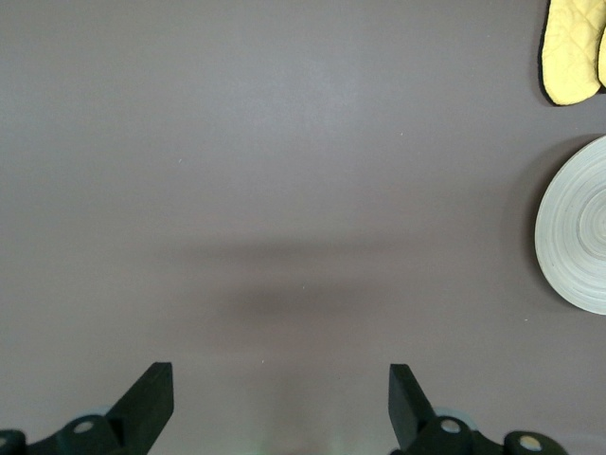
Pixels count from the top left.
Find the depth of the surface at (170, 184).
57.2cm
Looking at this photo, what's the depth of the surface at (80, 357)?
62.4cm
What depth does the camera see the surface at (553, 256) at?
58.8cm
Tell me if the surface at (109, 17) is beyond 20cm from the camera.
yes
